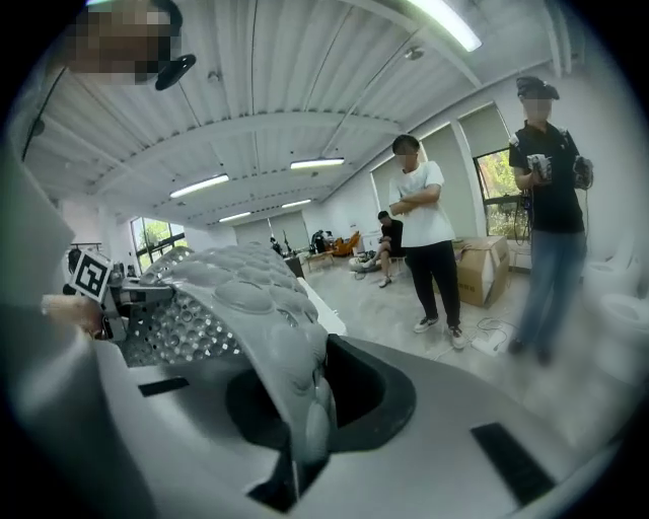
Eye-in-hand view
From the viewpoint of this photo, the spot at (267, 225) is 4.90 m away.
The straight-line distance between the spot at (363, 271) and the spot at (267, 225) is 3.50 m.
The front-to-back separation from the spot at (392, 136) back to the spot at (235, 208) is 1.78 m.
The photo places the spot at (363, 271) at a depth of 3.43 m.
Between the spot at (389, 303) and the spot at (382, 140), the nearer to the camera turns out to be the spot at (389, 303).
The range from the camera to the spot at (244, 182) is 3.23 m.
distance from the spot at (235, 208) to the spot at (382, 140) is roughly 4.57 m
